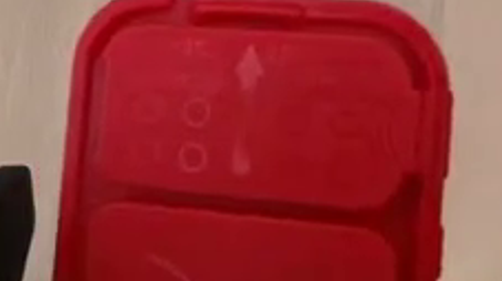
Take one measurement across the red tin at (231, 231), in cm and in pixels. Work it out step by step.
Actual size ~ 4.7 cm
Edges: (59, 219), (440, 247)
Size in the image = sqrt((440 - 59)**2 + (247 - 219)**2) = 382 px
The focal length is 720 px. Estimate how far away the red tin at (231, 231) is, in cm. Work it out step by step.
Depth = focal length * actual size / size in the image = 720 * 4.7 / 382 = 8.9 cm
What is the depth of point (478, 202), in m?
0.296
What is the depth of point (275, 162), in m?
0.086
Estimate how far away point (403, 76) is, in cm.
8.5
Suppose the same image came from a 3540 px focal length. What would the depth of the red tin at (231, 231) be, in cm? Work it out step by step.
Depth = focal length * actual size / size in the image = 3540 * 4.7 / 382 = 43.6 cm
